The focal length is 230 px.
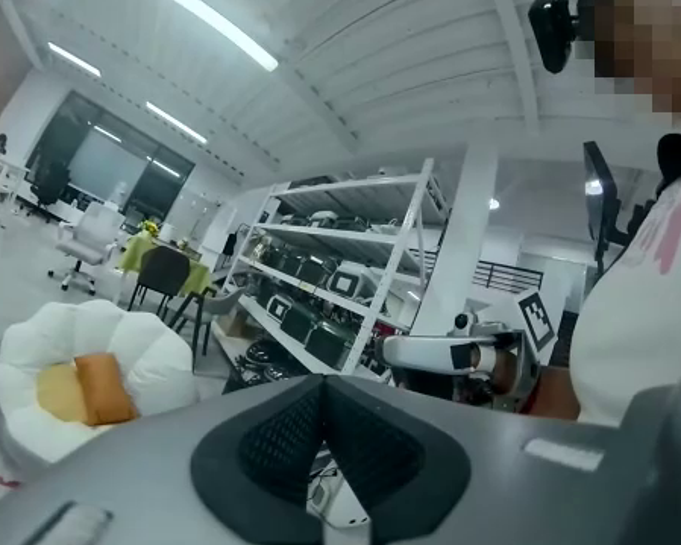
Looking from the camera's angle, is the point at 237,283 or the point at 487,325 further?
the point at 237,283

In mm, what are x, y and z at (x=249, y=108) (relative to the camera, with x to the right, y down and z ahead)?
(-1224, -2277, 2588)

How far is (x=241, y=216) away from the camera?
17.961 ft

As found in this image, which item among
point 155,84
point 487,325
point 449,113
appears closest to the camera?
point 487,325

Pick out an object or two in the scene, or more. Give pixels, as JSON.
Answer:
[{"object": "pillow", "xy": [105, 389]}]

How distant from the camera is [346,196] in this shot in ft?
6.308

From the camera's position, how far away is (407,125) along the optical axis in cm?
208.7

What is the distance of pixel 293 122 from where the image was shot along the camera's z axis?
264.1 centimetres

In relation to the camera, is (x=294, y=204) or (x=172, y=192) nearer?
(x=294, y=204)

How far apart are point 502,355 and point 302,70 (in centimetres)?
267.0

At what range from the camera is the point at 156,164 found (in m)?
3.967

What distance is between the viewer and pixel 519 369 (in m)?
0.178

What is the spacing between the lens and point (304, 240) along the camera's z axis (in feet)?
7.242

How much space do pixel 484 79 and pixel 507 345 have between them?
209.8 centimetres

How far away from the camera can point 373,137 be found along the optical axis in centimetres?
244.7

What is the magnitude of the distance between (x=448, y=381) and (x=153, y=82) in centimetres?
450.9

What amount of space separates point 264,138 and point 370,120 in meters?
1.941

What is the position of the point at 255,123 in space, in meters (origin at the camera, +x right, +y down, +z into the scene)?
(-1.239, -2.233, 2.897)
